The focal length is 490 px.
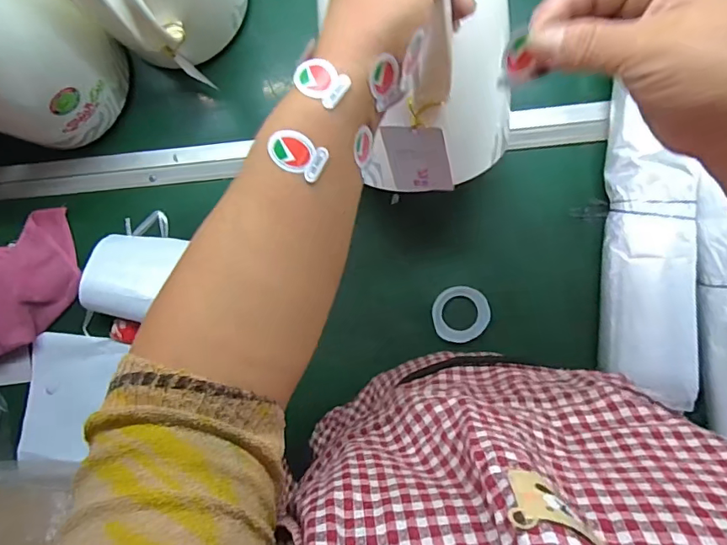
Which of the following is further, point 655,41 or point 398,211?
point 398,211

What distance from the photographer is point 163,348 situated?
0.244 meters

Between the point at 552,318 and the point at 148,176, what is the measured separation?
471 mm

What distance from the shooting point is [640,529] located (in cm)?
22.5

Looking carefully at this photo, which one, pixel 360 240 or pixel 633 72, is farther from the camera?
pixel 360 240

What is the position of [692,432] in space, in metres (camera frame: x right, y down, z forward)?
(0.176, 0.085, 0.292)

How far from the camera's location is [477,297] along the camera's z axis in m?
0.540

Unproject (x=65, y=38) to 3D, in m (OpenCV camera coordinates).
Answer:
(-0.284, -0.223, 0.425)

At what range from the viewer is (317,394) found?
57.0 centimetres

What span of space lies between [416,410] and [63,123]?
0.455 meters

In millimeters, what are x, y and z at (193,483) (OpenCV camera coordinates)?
(-77, 93, 220)

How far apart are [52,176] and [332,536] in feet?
1.752

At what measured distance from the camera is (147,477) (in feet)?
0.718

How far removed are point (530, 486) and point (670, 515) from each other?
0.204 ft

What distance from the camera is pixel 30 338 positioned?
0.545m

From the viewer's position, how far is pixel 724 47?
8.01 inches

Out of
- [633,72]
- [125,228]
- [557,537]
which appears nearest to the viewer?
[557,537]

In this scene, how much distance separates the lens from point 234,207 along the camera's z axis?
24.7 cm

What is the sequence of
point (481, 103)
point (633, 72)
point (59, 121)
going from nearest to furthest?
1. point (633, 72)
2. point (481, 103)
3. point (59, 121)

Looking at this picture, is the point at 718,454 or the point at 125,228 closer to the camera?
the point at 718,454

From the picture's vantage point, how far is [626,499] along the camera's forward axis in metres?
0.243

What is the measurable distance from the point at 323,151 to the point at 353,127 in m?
0.022

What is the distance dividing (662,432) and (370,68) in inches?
10.00
